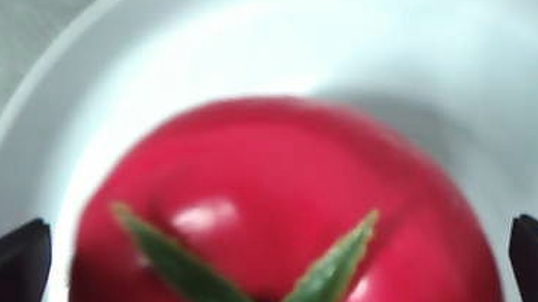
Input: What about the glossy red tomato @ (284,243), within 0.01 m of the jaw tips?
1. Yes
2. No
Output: 2
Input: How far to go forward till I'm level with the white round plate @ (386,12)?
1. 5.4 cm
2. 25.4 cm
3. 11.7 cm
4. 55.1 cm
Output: 1
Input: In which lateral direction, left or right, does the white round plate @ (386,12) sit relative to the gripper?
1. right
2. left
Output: 1
